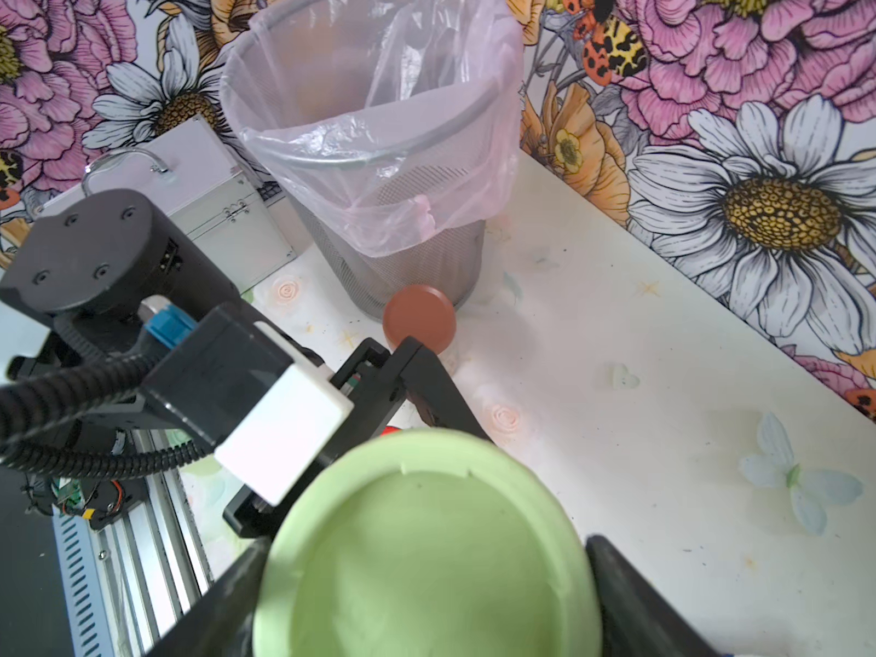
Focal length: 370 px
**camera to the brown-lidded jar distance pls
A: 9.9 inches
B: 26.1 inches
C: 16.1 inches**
C

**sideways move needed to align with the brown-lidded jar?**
0.5 inches left

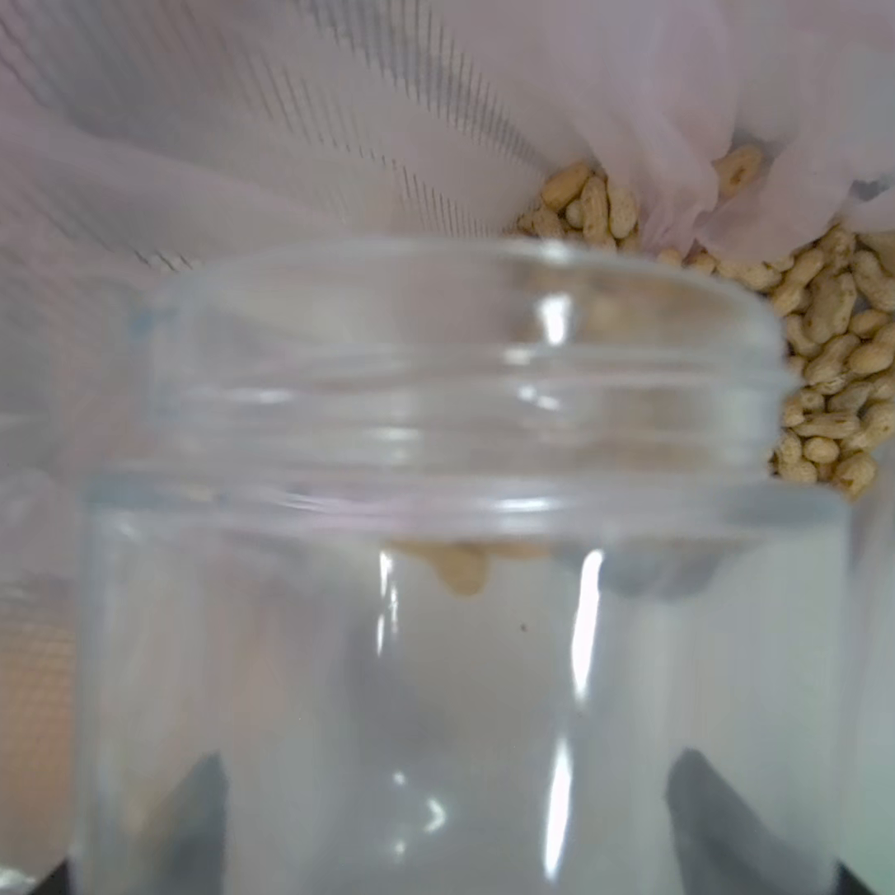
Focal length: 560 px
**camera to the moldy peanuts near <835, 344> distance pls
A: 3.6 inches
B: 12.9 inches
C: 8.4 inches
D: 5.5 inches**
C

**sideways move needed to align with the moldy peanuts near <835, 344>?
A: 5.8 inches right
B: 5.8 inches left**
A

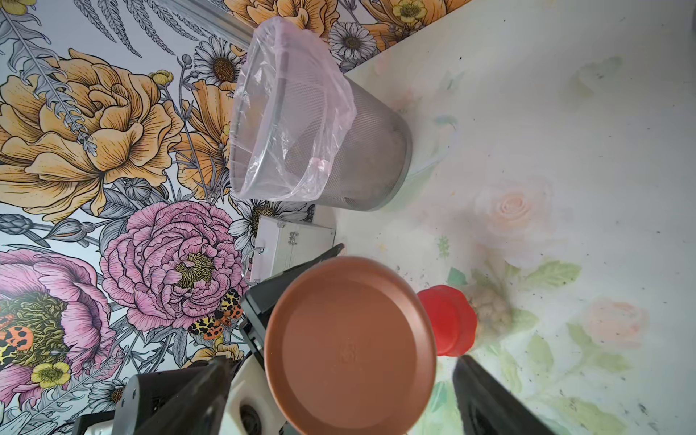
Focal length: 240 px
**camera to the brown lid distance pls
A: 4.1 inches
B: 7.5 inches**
A

